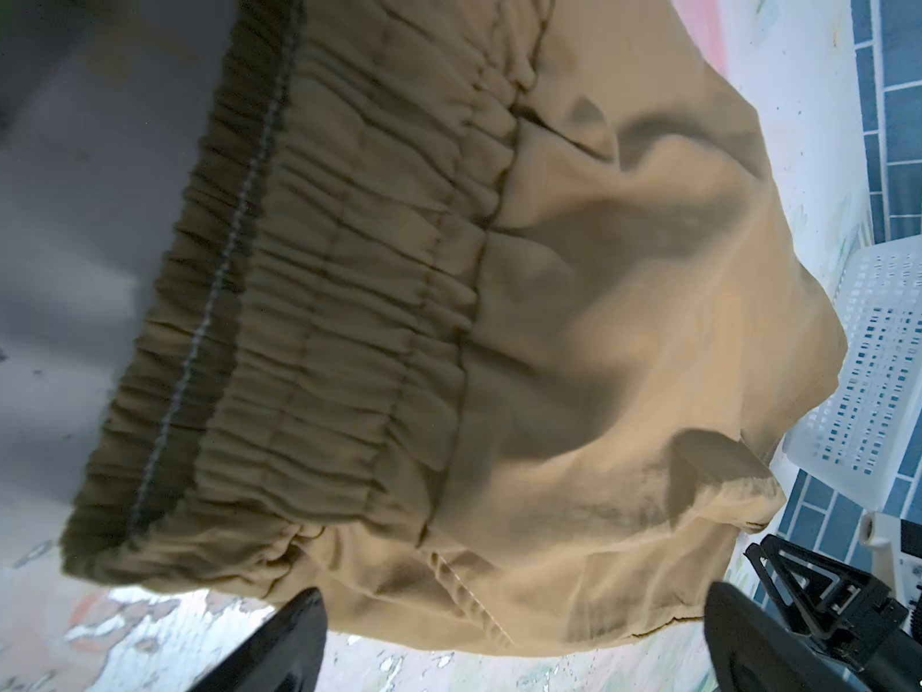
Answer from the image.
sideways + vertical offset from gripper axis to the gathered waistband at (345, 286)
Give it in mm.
left: 44 mm and up: 60 mm
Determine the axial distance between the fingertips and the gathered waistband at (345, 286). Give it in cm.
3.9 cm
